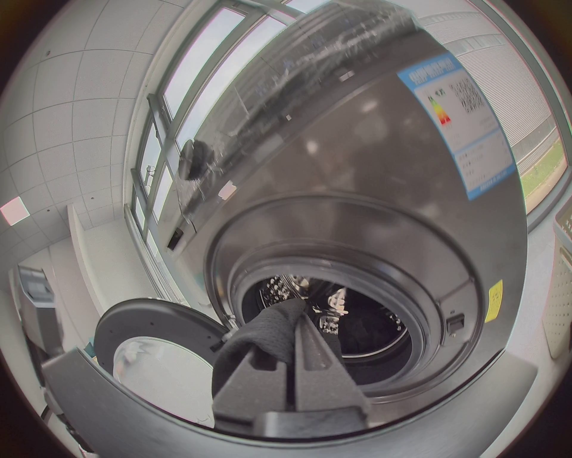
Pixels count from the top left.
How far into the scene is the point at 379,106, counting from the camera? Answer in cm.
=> Roughly 8.2 centimetres.
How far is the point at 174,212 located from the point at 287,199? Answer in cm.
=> Roughly 22.8 centimetres.
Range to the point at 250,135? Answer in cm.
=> Roughly 13.1 centimetres.
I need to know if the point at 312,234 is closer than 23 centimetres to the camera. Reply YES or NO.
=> YES.
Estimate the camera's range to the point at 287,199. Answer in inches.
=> Roughly 5.7 inches.
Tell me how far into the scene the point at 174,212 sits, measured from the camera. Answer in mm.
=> Roughly 243 millimetres.
